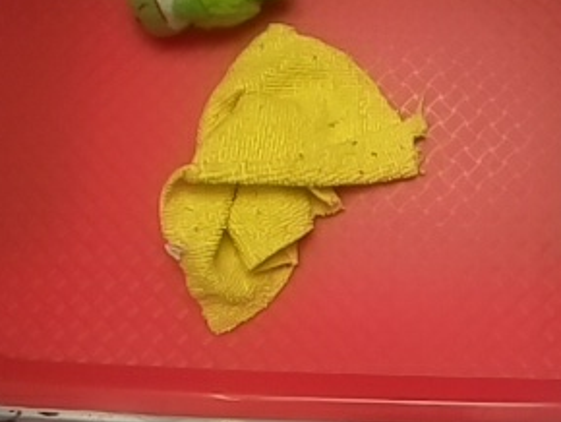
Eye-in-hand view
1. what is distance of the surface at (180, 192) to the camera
28.8 centimeters.
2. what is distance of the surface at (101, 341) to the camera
30.3 centimeters.
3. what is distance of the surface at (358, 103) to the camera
28.8 centimeters.
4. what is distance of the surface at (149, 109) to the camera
31.1 centimeters.
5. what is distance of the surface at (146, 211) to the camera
30.6 centimeters.
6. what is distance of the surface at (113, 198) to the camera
30.9 centimeters.
